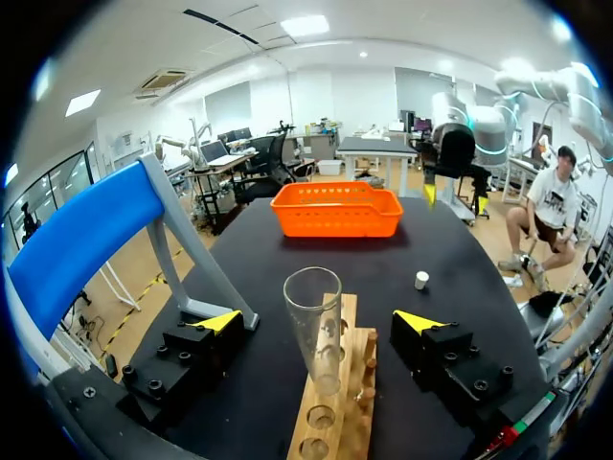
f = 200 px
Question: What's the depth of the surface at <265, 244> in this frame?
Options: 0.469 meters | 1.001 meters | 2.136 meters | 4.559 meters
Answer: 0.469 meters

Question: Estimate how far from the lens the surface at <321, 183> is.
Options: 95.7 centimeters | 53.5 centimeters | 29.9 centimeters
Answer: 53.5 centimeters

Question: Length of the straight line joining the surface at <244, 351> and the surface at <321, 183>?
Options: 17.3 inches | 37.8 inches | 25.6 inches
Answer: 17.3 inches

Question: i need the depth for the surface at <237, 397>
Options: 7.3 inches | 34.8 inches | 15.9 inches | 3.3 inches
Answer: 7.3 inches

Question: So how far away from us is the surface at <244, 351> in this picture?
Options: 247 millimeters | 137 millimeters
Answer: 247 millimeters

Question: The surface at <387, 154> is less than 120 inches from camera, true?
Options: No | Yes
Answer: Yes

